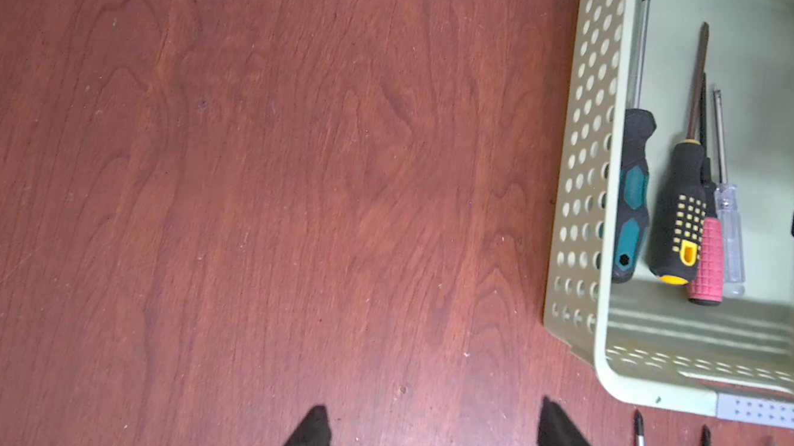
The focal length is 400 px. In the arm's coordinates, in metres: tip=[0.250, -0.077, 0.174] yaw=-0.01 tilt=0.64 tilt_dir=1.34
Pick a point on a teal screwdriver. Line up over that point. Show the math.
Teal screwdriver: pixel (639, 126)
Where the gripper would land: (397, 311)
Gap right in the image ≈ 0.157 m
Gap up in the image ≈ 0.113 m
Image right, in the arm's axes = (cos(yaw), sin(yaw)) = (cos(-0.01), sin(-0.01)) = (1.000, -0.010)
Image up, in the arm's axes = (-sin(yaw), cos(yaw)) = (0.010, 1.000)
Move = gap right × image right + gap up × image up = 0.157 × (1.000, -0.010) + 0.113 × (0.010, 1.000) = (0.158, 0.111) m
New position = tip + move = (0.250, -0.077) + (0.158, 0.111) = (0.408, 0.034) m
Distance to move = √(0.158² + 0.111²) = 0.193 m
Lined up before the move (within 0.02 m)? 0.193 ≥ 0.02, so no
